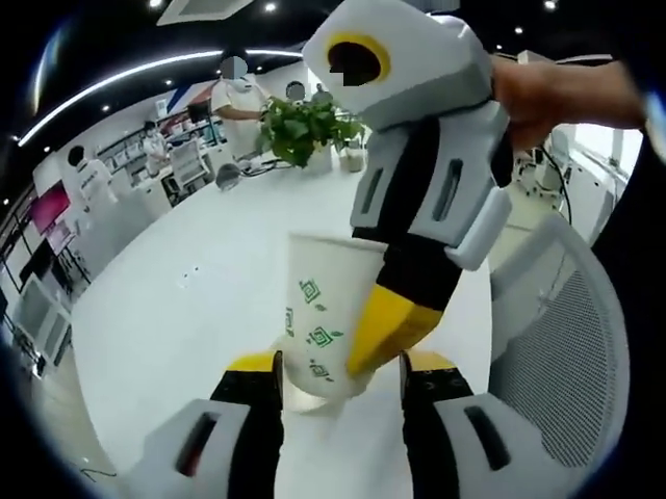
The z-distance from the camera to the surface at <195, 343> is 11.6 inches.
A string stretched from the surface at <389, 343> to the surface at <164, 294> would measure 21.0 inches.
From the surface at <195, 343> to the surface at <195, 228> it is 18.0 inches.
